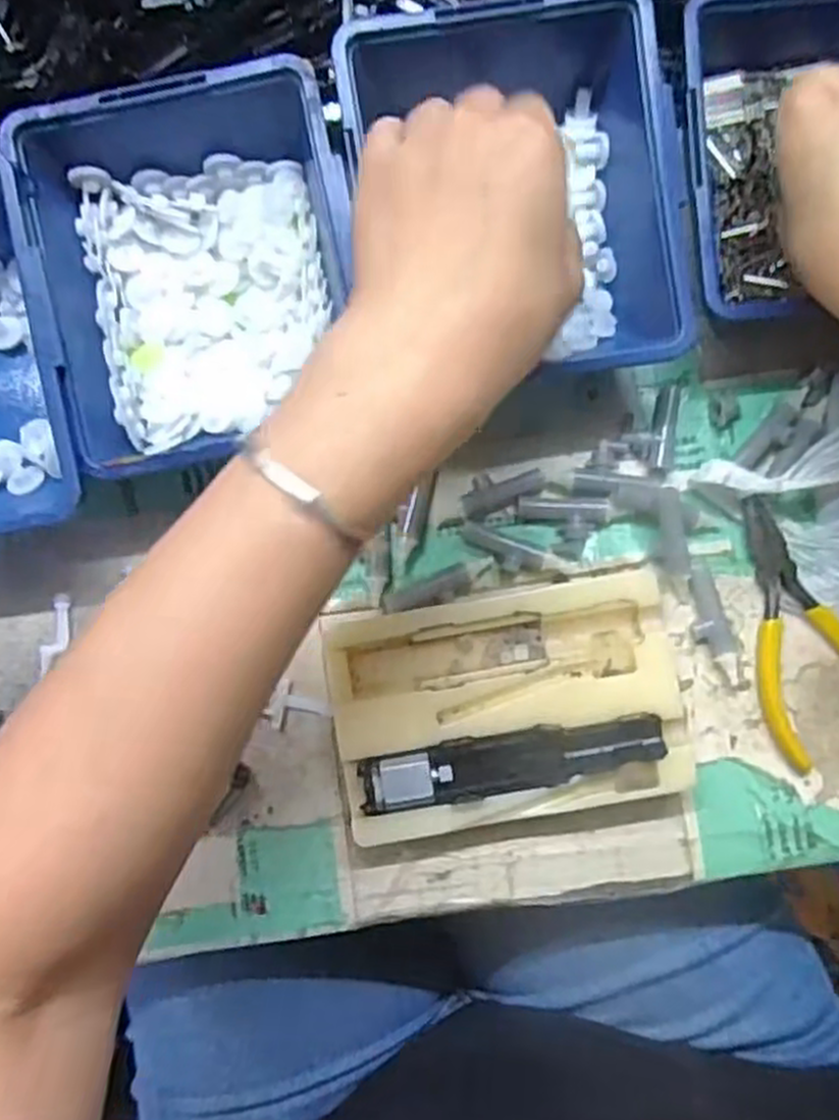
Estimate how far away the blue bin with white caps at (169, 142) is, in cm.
32.0
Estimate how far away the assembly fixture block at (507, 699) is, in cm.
32.2
